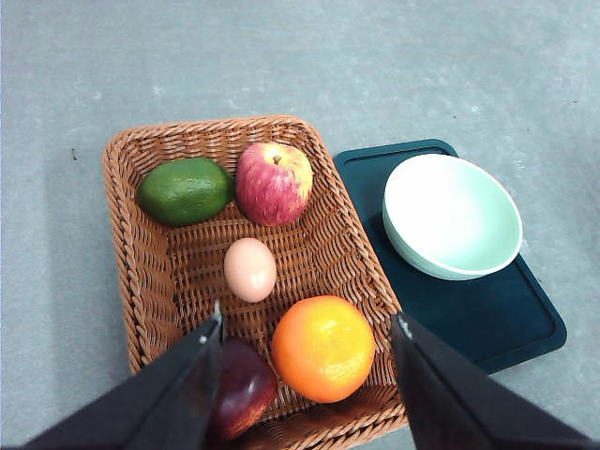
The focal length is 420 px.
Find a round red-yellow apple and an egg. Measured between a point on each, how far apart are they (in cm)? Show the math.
Round red-yellow apple: pixel (274, 177), depth ≈ 36.1 cm
Egg: pixel (248, 266), depth ≈ 34.6 cm
Offset in the image plane ≈ 7.7 cm
Depth offset = 36.1 − 34.6 = 1.5 cm
Distance = √(offset in the image plane² + depth offset²) = √(7.7² + 1.5²) = 7.8 cm
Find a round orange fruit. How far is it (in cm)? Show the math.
Position in the image: (323, 342)
Opposite edges: (287, 311), (360, 385)
Size in pixels = √((360 − 287)² + (385 − 311)²) = 104 px
True size ≈ 7.5 cm
Distance from the camera = focal length × true size / size in pixels = 420 × 7.5 / 104 = 30.3 cm
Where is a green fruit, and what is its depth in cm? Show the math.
Position in the image: (182, 192)
Opposite edges: (138, 203), (232, 180)
Size in pixels = √((232 − 138)² + (203 − 180)²) = 97 px
True size ≈ 8.2 cm
Distance from the camera = focal length × true size / size in pixels = 420 × 8.2 / 97 = 35.5 cm
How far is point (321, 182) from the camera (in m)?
0.41
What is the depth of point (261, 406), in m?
0.28
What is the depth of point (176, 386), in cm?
8.7
